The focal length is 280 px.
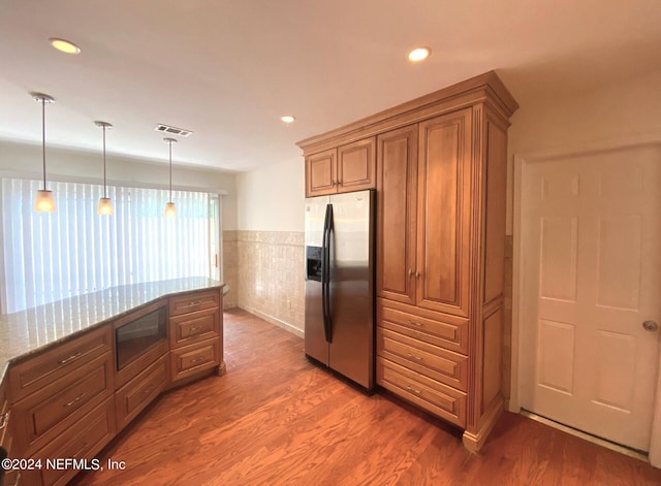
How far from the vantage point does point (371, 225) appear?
2445 millimetres

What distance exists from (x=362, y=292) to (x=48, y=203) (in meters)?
2.62

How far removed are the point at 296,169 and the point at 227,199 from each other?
1891 mm

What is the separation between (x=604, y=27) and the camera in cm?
134

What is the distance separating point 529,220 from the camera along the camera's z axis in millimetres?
2244

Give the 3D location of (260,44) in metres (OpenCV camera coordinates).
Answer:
(-0.37, -1.05, 1.49)

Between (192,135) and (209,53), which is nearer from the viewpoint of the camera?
(209,53)

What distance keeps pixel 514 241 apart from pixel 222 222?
14.7ft

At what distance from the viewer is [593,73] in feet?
5.70

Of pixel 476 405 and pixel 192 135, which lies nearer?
pixel 476 405

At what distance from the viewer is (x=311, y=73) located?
1.76 meters

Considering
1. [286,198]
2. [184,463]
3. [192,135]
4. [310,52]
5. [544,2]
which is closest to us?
[544,2]

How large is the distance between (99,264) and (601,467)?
538 centimetres

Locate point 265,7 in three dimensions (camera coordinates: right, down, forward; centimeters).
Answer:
(-28, -104, 124)

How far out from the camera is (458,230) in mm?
1958

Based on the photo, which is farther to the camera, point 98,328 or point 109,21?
point 98,328

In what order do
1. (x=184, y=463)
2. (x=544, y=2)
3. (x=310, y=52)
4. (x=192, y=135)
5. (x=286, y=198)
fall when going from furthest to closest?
(x=286, y=198) → (x=192, y=135) → (x=184, y=463) → (x=310, y=52) → (x=544, y=2)

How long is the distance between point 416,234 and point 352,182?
82 centimetres

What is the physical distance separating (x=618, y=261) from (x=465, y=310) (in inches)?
43.1

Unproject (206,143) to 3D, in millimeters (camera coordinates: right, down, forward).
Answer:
(-1461, -1164, 3293)

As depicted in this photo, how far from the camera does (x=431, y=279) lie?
6.94 ft

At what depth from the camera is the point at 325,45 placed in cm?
149

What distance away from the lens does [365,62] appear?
64.4 inches
